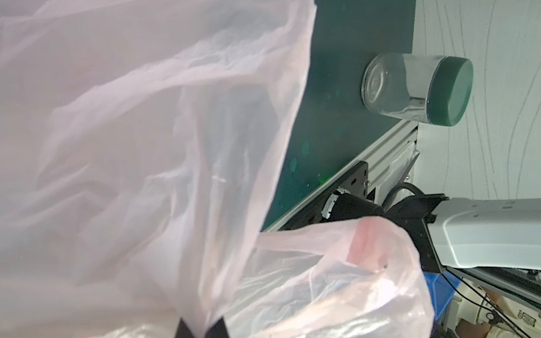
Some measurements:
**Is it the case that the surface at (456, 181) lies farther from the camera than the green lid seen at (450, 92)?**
Yes.

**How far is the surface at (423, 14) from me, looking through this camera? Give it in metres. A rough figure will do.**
0.63 meters.

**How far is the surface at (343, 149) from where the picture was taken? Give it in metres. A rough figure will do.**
0.53 meters.

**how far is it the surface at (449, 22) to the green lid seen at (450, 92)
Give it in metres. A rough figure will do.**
0.23 meters.

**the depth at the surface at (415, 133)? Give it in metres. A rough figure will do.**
0.73 meters.

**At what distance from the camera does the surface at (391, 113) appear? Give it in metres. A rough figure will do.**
0.52 meters.

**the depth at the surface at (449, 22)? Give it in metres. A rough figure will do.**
0.61 meters.

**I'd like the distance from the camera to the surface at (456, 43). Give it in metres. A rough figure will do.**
0.62 meters.

